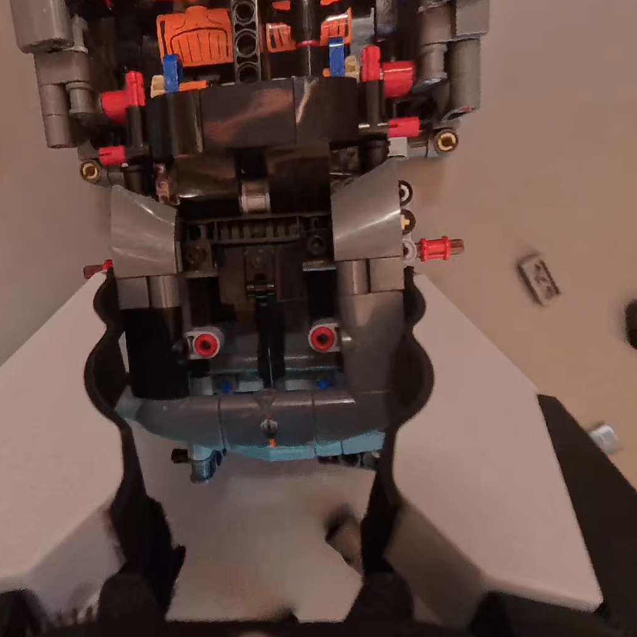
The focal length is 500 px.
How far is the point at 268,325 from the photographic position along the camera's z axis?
13.4 cm

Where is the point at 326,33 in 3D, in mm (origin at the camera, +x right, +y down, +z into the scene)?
(0, -76, 134)

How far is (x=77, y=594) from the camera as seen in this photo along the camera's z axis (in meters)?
0.063

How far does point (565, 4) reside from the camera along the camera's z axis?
0.542 feet

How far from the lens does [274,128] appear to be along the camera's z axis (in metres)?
0.123

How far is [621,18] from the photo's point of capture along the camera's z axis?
166 mm

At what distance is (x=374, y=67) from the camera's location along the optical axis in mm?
130

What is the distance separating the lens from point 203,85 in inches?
5.28

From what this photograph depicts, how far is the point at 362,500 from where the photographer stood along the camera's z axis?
19.2 cm

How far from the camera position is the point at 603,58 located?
0.168 metres
